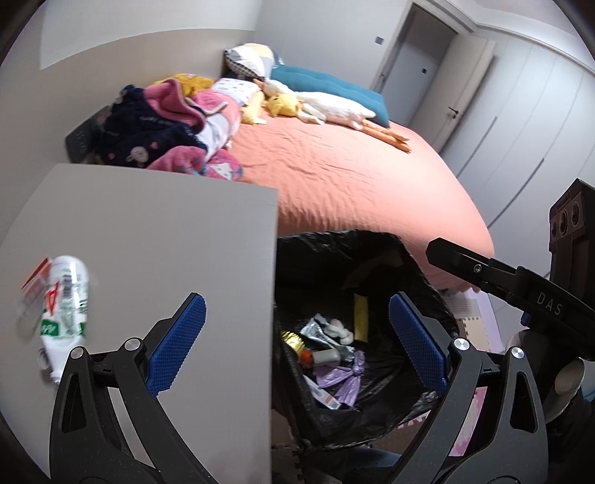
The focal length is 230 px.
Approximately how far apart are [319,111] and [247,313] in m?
1.410

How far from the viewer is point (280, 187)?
0.813m

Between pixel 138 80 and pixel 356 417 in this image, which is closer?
pixel 356 417

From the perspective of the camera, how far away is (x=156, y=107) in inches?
15.18

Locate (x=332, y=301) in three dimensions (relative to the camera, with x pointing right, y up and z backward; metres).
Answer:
(0.091, -0.170, -0.588)

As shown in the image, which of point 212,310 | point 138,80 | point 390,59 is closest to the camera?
point 212,310

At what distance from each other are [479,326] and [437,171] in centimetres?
122.1

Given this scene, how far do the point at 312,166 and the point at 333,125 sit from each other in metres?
0.584

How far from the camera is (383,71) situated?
9.766 ft

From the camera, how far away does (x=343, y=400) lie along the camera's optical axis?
404 millimetres

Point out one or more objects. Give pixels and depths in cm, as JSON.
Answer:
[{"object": "bin bag", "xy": [372, 268], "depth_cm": 57.1}, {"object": "bench", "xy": [149, 238], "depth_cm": 24.3}]

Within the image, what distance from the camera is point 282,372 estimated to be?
293 mm

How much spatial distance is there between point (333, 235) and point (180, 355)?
417mm

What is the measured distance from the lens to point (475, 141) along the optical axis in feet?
5.550

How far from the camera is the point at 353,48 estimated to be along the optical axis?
1.955 m

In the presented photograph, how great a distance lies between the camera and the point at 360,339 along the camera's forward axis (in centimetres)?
53.1

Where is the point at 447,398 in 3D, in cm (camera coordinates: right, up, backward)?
(4.3, -4.6, -4.2)

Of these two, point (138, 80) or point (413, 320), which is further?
point (138, 80)
